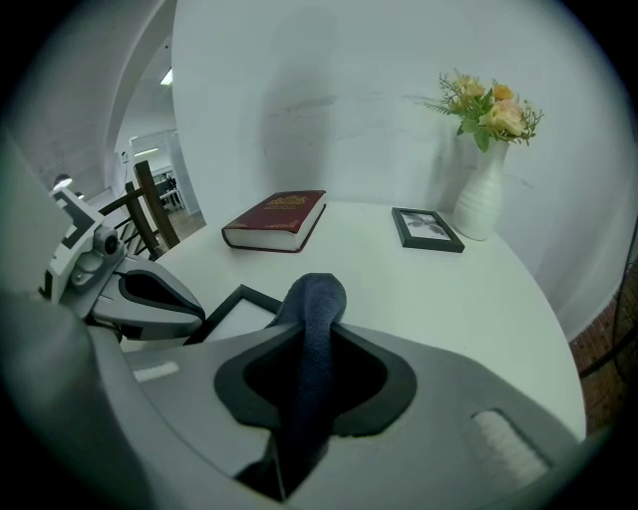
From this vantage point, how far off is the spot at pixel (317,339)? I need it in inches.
3.6 inches
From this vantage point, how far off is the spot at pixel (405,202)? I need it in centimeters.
37.3 centimeters
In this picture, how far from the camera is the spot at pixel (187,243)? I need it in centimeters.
31.8 centimeters
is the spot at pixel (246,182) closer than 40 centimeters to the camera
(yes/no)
No
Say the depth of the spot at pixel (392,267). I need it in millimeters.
197 millimeters
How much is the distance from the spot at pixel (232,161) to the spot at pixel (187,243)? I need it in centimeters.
35.6 centimeters
